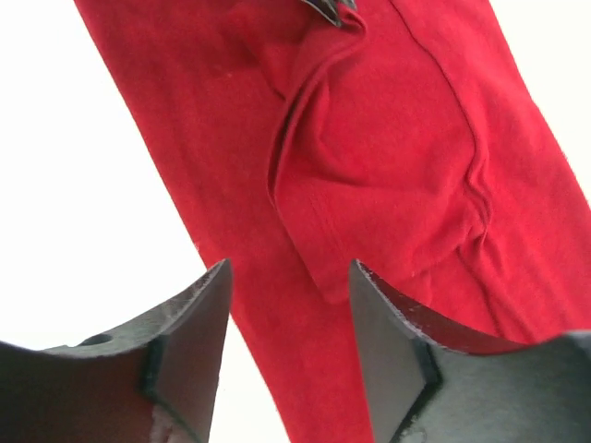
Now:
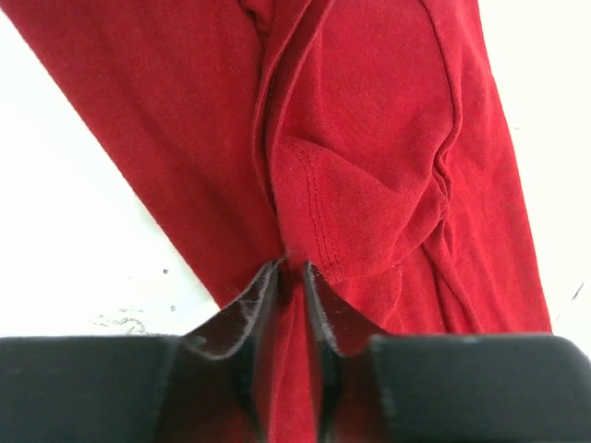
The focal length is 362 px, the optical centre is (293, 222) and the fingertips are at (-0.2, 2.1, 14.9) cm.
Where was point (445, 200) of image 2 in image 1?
[476, 217]
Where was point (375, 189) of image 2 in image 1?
[388, 210]
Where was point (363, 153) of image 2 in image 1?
[382, 182]
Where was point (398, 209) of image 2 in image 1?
[411, 226]
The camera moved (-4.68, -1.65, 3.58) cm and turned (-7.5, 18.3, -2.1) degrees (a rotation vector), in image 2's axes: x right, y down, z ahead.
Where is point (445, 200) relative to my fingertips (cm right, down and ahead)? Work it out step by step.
Same point in image 1: (476, 217)
Lens distortion: small
Corrected for the turn = (476, 217) rotated by (7.5, -18.3, 2.1) degrees = (349, 176)
Shift in x = 349 - 445 = -96 px
Pixels from centre = 349 - 293 = 56 px
Depth = (focal length * move right - pixels from centre * move ahead) / shift = (362 * (-4.68) - 56 * 3.58) / (-96) = (-1694.16 - 200.48) / (-96) = -1894.64 / (-96) = 19.7 cm
Right of the camera = (x - centre x) * depth / focal length = (445 - 293) * 19.7 / 362 = 8.3 cm
Down from the camera = (y - centre y) * depth / focal length = (200 - 222) * 19.7 / 362 = -1.2 cm
From the fingertips = (right, down, depth) - fingertips = (8.3, -1.2, 19.7) - (-0.2, 2.1, 14.9) = (8.5, -3.3, 4.8) cm
Between the fingers? no
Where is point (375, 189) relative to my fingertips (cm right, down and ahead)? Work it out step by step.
Same point in image 1: (388, 210)
Lens distortion: small
Corrected for the turn = (388, 210) rotated by (7.5, -18.3, 2.1) degrees = (272, 164)
Shift in x = 272 - 375 = -103 px
Pixels from centre = 272 - 293 = -21 px
Depth = (focal length * move right - pixels from centre * move ahead) / shift = (362 * (-4.68) - (-21) * 3.58) / (-103) = (-1694.16 - (-75.18)) / (-103) = -1618.98 / (-103) = 15.7 cm
Right of the camera = (x - centre x) * depth / focal length = (375 - 293) * 15.7 / 362 = 3.6 cm
Down from the camera = (y - centre y) * depth / focal length = (189 - 222) * 15.7 / 362 = -1.4 cm
From the fingertips = (right, down, depth) - fingertips = (3.6, -1.4, 15.7) - (-0.2, 2.1, 14.9) = (3.8, -3.5, 0.8) cm
Between the fingers? no
